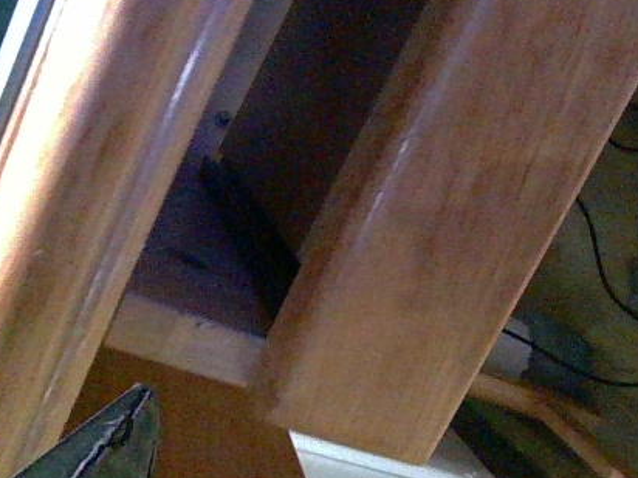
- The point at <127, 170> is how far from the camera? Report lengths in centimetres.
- around 11.0 cm
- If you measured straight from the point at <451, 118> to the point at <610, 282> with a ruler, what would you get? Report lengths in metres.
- around 0.913 m
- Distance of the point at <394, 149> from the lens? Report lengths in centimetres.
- around 12.4 cm
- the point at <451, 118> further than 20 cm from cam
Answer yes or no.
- no
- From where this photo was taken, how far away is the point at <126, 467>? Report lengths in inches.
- around 3.4 in
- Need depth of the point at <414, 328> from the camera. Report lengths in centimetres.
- around 13.4 cm
